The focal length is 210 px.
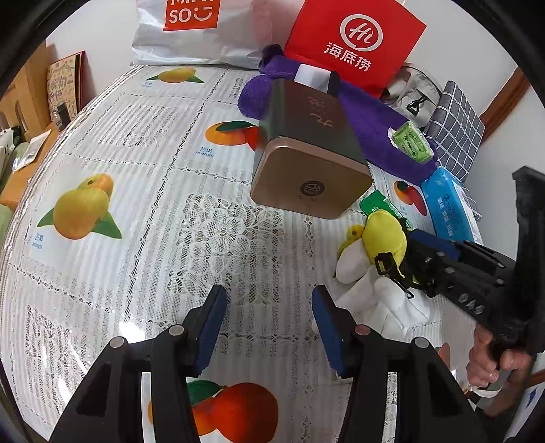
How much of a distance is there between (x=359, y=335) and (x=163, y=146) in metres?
0.203

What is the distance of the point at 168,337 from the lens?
0.069 metres

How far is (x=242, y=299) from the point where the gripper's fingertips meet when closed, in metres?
0.018

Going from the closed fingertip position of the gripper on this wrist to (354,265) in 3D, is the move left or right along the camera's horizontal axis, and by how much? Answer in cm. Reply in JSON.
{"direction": "right", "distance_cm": 6.6}

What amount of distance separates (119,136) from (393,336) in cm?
30.8

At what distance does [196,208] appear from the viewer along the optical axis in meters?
0.148

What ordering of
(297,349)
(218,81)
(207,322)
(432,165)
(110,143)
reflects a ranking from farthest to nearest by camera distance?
(432,165) > (218,81) > (110,143) > (297,349) > (207,322)

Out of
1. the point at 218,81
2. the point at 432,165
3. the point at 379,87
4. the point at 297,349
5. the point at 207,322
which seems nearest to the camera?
the point at 207,322

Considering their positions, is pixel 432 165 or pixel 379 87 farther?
pixel 379 87

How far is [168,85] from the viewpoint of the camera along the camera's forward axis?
20.6 centimetres

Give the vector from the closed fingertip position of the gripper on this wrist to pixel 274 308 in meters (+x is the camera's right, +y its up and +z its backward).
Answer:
(0.004, -0.012, -0.003)

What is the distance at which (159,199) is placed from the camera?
142 millimetres

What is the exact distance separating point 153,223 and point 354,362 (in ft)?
0.475

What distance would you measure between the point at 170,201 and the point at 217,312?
0.301 feet

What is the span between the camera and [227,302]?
0.414 feet

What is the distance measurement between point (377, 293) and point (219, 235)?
4.82 inches

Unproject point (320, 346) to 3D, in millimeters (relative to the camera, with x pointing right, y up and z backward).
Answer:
(36, -77, -131)

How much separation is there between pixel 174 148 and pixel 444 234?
0.359 metres

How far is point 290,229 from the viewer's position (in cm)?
16.5

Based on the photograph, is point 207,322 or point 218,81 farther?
point 218,81

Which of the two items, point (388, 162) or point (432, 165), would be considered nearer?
point (388, 162)

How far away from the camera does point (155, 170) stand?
15.1cm

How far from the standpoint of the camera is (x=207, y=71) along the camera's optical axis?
0.242 meters

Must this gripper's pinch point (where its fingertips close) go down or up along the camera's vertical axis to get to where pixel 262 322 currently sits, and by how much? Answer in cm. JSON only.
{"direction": "down", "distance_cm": 2.0}

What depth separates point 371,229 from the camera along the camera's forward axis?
0.153 metres

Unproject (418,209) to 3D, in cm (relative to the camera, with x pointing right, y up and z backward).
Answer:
(22.3, 4.2, -25.4)

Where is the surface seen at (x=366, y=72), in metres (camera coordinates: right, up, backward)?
(0.192, 0.328, -0.287)
